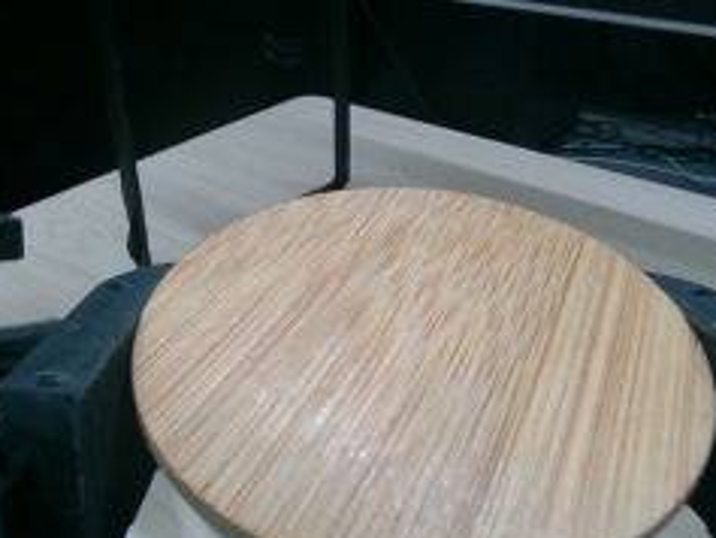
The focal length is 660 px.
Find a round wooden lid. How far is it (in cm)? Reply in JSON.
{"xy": [424, 376], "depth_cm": 6.4}
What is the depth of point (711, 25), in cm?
16.8
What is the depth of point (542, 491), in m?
0.053
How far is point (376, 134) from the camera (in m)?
0.652
